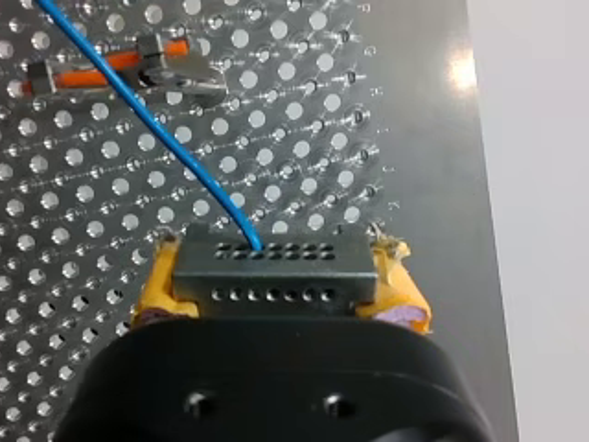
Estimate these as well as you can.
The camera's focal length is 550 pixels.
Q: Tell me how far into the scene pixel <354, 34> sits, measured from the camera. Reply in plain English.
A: Depth: 30.8 centimeters.
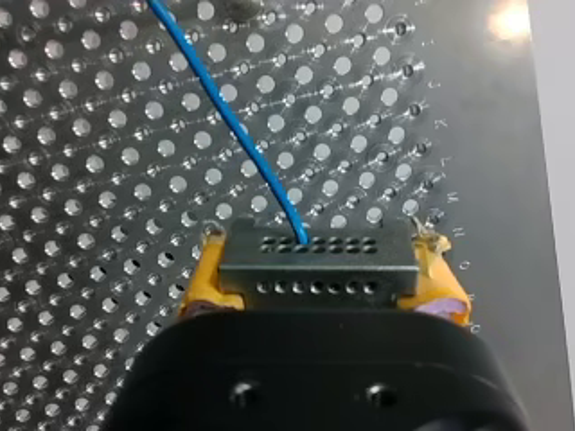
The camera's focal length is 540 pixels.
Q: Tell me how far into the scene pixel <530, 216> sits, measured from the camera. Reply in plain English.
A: Depth: 31.0 centimeters.
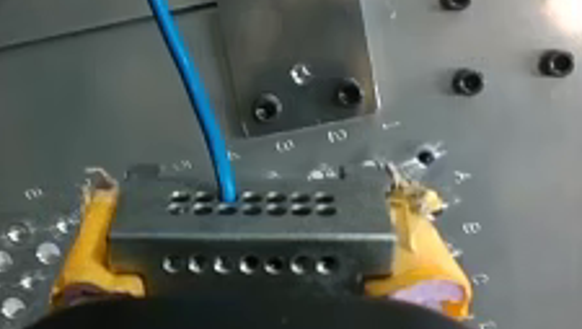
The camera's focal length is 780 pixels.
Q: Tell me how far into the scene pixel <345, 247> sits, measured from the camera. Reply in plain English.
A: Depth: 11.6 centimeters.
